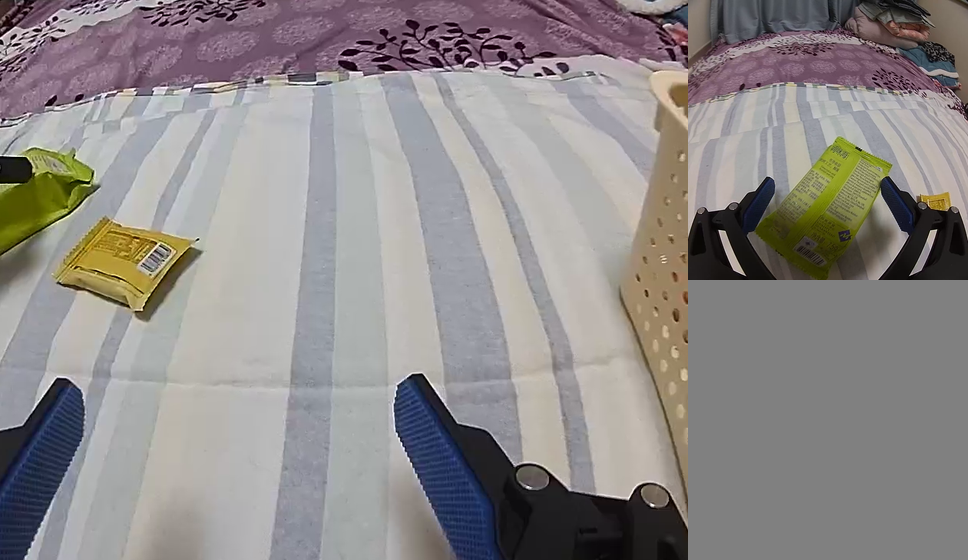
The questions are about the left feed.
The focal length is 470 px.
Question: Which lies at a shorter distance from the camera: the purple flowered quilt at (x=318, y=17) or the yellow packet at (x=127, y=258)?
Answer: The closer one is the yellow packet.

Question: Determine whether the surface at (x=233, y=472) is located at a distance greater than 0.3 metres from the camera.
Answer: no

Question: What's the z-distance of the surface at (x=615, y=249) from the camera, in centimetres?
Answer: Somewhere near 22.6 centimetres.

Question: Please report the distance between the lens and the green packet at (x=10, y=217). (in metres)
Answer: The green packet at (x=10, y=217) sits about 0.268 metres away.

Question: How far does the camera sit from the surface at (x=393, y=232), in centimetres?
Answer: Its depth is about 25.1 centimetres.

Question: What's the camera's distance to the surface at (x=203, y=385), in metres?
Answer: Roughly 0.196 metres from the viewpoint.

